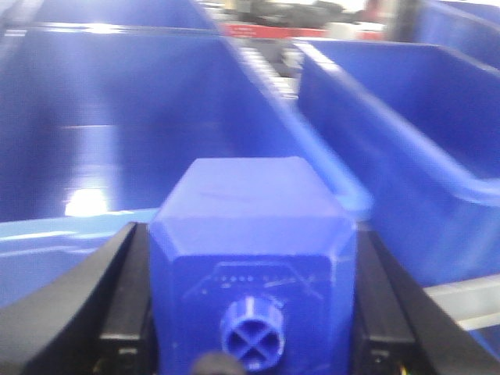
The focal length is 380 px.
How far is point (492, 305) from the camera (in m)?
0.44
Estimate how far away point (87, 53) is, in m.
0.64
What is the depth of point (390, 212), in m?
0.47
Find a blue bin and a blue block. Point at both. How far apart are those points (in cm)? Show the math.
Blue bin: at (110, 126), depth ≈ 71.0 cm
Blue block: at (250, 219), depth ≈ 8.3 cm
Gap across the image ≈ 25.8 cm
Depth gap = 71.0 − 8.3 = 62.7 cm
Total distance = √(gap across the image² + depth gap²) = √(25.8² + 62.7²) = 67.8 cm
